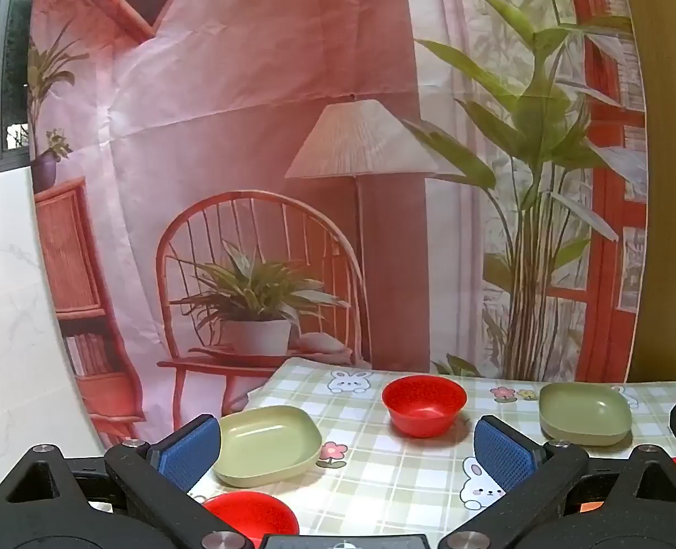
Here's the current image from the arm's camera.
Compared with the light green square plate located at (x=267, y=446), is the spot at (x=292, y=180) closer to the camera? No
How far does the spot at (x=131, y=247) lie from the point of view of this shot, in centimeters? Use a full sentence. The range from the camera to the spot at (x=131, y=247) is 77.6cm.
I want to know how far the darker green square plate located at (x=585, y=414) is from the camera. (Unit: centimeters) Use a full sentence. In camera coordinates, the darker green square plate located at (x=585, y=414) has a depth of 52.8cm.
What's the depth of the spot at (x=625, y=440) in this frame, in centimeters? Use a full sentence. Relative to the camera, the spot at (x=625, y=440) sits at a depth of 45.4cm.
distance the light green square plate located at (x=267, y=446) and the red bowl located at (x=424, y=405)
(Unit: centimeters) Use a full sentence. As the crow flies, the light green square plate located at (x=267, y=446) to the red bowl located at (x=424, y=405) is 23.9cm.
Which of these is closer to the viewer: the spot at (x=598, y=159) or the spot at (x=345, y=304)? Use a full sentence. When the spot at (x=598, y=159) and the spot at (x=345, y=304) are compared by distance to the camera, the closer is the spot at (x=598, y=159).
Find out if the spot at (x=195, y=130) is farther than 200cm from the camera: No
